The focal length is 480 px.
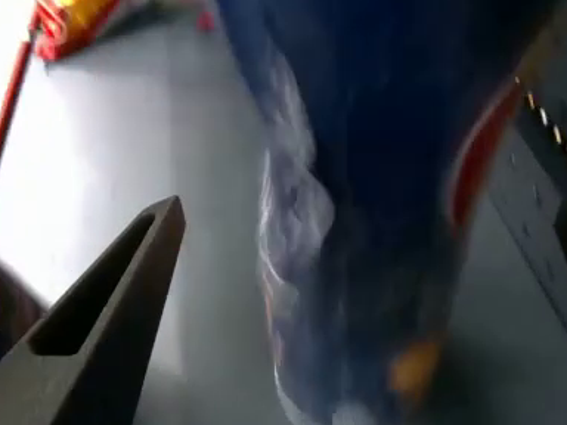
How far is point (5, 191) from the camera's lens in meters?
0.321

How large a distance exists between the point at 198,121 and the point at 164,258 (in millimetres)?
238

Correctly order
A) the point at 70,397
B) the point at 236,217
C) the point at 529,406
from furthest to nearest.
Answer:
the point at 236,217, the point at 529,406, the point at 70,397

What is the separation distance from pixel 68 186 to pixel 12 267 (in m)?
0.061

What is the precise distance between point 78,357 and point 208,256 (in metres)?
0.186

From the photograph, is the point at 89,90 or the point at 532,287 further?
the point at 89,90

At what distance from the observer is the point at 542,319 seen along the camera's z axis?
8.37 inches

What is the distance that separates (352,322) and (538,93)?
0.579 feet

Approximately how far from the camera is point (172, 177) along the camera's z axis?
308 mm

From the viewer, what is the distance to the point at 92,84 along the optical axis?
384mm

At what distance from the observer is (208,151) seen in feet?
1.050

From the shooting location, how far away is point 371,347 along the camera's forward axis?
12.9cm

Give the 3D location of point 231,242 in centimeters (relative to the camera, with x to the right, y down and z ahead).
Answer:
(-2.8, 1.7, 27.0)

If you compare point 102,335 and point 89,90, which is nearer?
point 102,335

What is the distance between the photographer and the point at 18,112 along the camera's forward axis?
372 millimetres

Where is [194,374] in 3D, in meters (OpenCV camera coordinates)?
(-0.041, 0.075, 0.224)

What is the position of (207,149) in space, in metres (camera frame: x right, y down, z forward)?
(-0.049, -0.040, 0.321)

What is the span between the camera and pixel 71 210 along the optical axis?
302 millimetres

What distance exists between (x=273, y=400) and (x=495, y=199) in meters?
0.158

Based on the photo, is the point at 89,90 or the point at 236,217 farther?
the point at 89,90

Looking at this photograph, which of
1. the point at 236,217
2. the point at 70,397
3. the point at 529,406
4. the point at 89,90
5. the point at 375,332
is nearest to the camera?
the point at 70,397

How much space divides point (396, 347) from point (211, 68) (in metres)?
0.300

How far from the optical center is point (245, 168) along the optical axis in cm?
30.5
